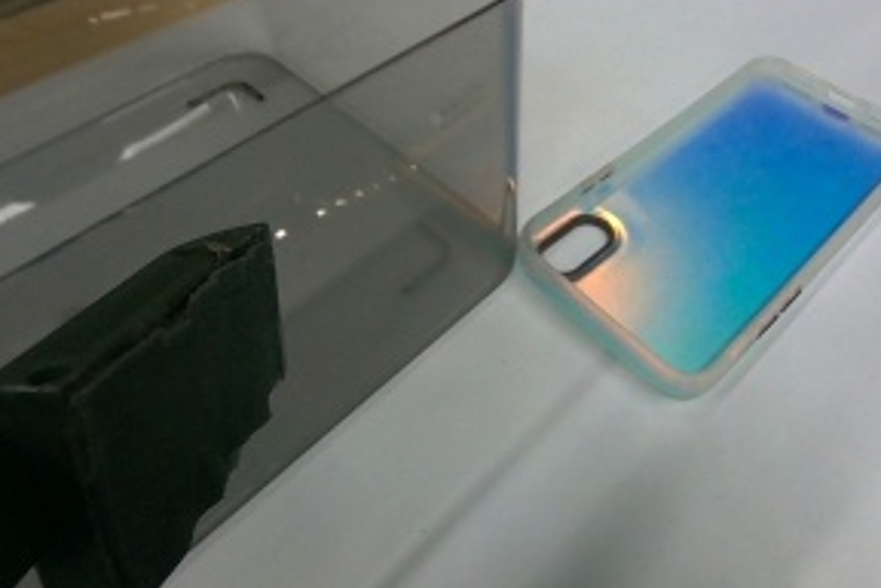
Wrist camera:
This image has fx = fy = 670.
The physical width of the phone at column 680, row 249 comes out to 7.8cm.
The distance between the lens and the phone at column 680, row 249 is 21.7cm.
